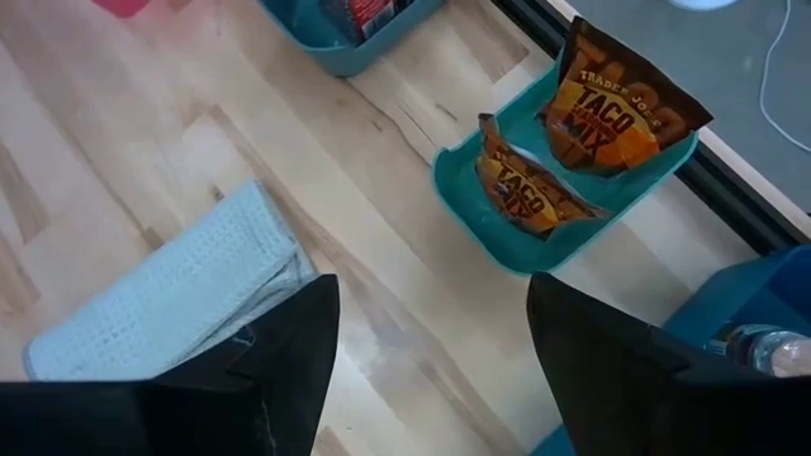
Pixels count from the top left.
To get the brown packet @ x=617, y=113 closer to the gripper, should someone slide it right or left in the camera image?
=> left
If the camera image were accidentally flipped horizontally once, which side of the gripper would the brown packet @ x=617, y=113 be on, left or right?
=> left
